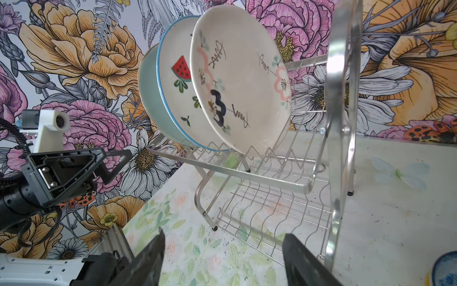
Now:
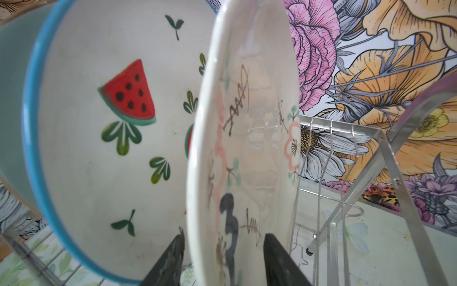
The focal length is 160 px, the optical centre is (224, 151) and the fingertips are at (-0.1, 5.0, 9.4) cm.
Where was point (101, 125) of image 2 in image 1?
[173, 80]
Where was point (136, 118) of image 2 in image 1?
[184, 78]
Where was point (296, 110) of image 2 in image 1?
[278, 58]
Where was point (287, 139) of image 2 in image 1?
[276, 79]
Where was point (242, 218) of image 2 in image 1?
[228, 106]
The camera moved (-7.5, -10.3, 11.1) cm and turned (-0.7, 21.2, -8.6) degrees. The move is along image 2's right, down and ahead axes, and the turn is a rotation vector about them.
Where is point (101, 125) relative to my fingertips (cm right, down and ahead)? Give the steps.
Match in image 1: (173, 80)
Lens distortion: small, but non-square pixels can throw off triangulation
Estimated depth ≈ 8.2 cm
Right of the camera = (x - centre x) * depth / focal length = (101 - 224) * 8.2 / 160 = -6.3 cm
Down from the camera = (y - centre y) * depth / focal length = (125 - 151) * 8.2 / 160 = -1.3 cm
From the fingertips = (right, down, depth) - fingertips = (-6.3, -1.3, 8.2) - (-0.1, 5.0, 9.4) = (-6.2, -6.3, -1.2) cm
Between the fingers? no
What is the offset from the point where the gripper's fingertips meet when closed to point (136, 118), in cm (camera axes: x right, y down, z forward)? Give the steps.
Match in image 1: (184, 78)
Lens distortion: small, but non-square pixels can throw off triangulation
Estimated depth ≈ 9.9 cm
Right of the camera = (x - centre x) * depth / focal length = (136 - 224) * 9.9 / 160 = -5.4 cm
Down from the camera = (y - centre y) * depth / focal length = (118 - 151) * 9.9 / 160 = -2.0 cm
From the fingertips = (right, down, depth) - fingertips = (-5.4, -2.0, 9.9) - (-0.1, 5.0, 9.4) = (-5.3, -7.0, 0.5) cm
Between the fingers? no
